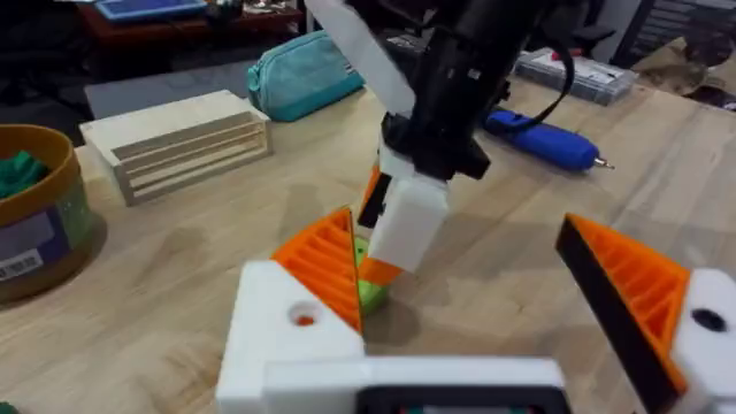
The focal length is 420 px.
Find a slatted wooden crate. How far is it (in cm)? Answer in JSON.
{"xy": [165, 145], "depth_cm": 47.7}
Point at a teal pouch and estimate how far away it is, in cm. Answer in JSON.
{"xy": [303, 76], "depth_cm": 62.7}
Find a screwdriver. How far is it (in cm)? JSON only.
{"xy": [550, 143], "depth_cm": 55.2}
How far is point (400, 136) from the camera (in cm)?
26.7
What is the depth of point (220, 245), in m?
0.411
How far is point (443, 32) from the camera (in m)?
0.265
